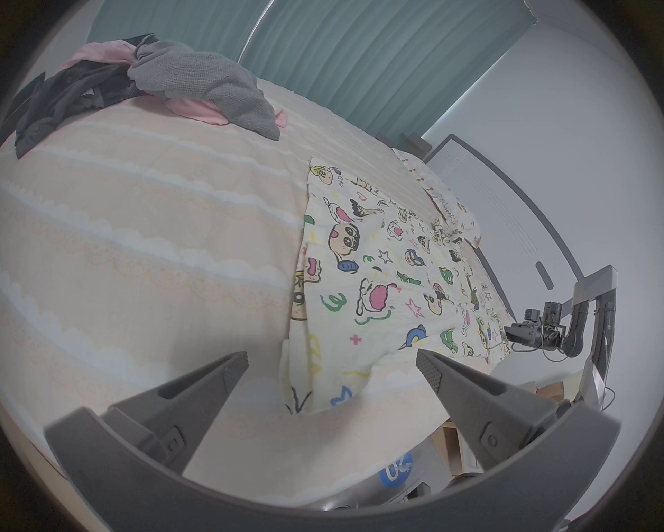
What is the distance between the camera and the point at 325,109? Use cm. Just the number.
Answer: 84.4
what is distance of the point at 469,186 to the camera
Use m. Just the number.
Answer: 0.963
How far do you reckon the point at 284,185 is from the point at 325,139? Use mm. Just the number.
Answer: 329
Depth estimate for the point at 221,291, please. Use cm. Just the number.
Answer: 10.7
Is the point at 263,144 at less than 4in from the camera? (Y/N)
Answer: N.
